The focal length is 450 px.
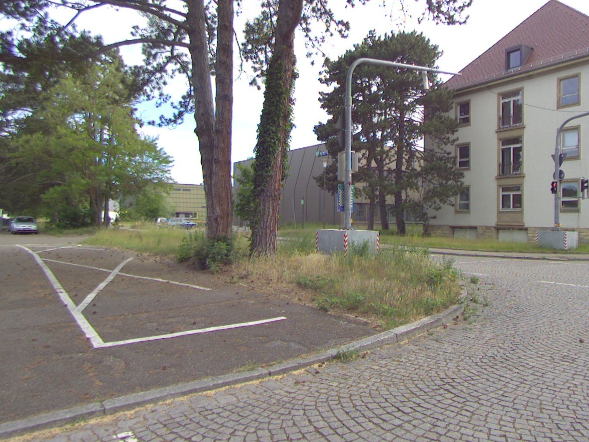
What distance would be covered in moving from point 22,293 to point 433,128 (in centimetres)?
2985

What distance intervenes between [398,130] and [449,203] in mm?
7524

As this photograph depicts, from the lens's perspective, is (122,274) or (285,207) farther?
(285,207)

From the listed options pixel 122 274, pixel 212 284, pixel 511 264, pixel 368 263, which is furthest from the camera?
pixel 511 264

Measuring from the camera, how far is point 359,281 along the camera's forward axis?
25.0 feet

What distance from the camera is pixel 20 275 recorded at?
9.45 m

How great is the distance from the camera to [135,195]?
39.5 metres

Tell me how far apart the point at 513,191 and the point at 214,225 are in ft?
105

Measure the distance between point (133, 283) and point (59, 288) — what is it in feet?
4.20

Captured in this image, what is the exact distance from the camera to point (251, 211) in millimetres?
12094

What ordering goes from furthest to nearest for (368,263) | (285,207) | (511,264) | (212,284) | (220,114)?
(285,207), (511,264), (220,114), (368,263), (212,284)

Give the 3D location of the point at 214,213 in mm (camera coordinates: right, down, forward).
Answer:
(-2140, -191, 12082)

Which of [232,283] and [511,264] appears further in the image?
[511,264]

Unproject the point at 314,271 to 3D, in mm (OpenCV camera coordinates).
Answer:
(423, 1017, 9512)

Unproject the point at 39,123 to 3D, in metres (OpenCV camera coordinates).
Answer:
(-22.33, -8.18, 39.49)

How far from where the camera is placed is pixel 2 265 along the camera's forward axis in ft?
34.7

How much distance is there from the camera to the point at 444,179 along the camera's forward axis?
1437 inches

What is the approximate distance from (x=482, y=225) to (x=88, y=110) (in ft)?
112

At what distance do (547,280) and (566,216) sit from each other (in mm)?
23711

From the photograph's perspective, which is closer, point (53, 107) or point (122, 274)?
point (122, 274)

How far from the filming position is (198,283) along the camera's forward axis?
8.90m

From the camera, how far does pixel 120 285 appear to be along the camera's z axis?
8.61m

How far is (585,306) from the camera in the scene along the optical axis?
7.67 m
